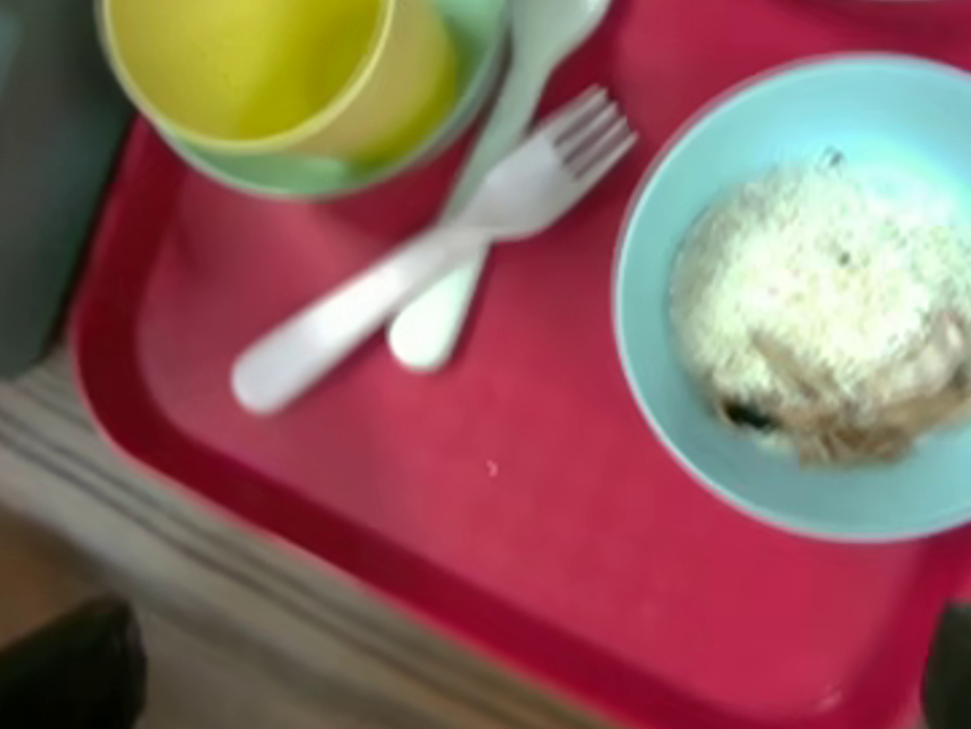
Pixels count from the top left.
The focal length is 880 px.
Teleop check: in the wrist view, should I jog up or down to line up with the pale-blue plate located at (x=921, y=122), and how far? No need to be exact.

up 1 inch

How far apart sideways are the gripper tips and the yellow cup, and in what direction? No need to be exact.

left 3 inches

Along the viewing direction, how far away is the yellow cup? No need to be exact.

about 9 inches

